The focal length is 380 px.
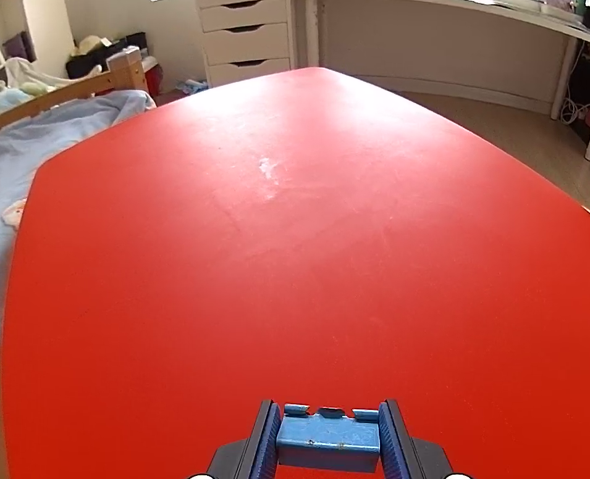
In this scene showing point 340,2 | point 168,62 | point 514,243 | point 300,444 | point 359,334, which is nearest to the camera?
point 300,444

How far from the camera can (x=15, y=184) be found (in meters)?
0.597

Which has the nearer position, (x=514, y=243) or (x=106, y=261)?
(x=514, y=243)

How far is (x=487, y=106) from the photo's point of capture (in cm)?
175.7

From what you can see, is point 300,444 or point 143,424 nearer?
point 300,444

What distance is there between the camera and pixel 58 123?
2.571ft

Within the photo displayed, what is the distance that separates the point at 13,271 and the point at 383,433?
37.6 cm

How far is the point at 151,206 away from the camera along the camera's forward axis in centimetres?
34.5

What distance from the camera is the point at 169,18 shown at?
1746mm

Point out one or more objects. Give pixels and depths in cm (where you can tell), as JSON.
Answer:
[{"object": "red table", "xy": [325, 247], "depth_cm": 27.7}, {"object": "white desk", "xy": [449, 0]}]

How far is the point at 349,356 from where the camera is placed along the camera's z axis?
0.206 meters

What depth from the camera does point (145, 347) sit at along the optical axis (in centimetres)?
22.3

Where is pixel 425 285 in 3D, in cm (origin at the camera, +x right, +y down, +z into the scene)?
(8.7, 2.9, 24.0)

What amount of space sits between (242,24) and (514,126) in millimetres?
1290

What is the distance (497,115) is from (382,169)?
171.1 cm

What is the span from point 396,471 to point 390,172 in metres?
0.306

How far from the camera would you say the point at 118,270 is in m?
0.282

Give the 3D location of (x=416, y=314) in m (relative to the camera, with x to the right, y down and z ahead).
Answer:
(0.075, 0.045, 0.223)
